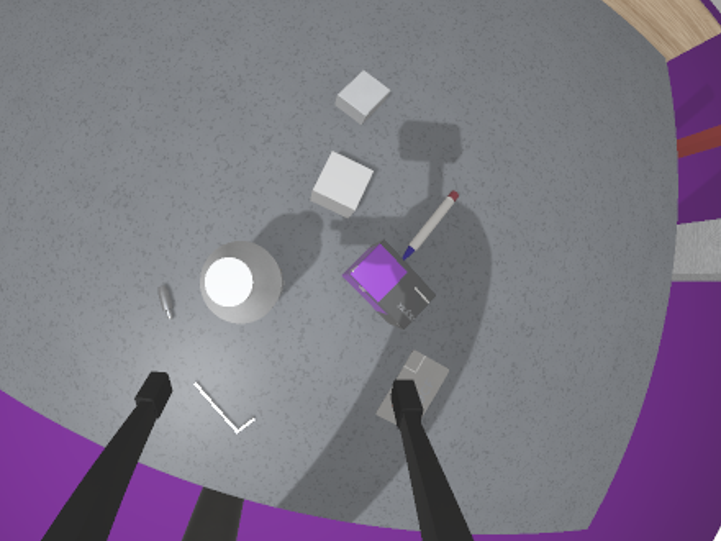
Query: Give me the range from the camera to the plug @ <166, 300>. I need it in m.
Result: about 0.339 m
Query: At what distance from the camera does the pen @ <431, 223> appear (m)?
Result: about 0.397 m
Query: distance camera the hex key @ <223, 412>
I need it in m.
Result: about 0.354 m
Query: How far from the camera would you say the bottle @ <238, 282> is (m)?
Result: about 0.209 m
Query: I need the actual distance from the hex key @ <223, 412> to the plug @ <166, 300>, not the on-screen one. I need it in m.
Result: about 0.136 m
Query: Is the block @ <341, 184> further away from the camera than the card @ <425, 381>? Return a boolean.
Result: false
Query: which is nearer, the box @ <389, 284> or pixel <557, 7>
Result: the box @ <389, 284>
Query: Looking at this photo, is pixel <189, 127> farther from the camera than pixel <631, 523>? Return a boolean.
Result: false
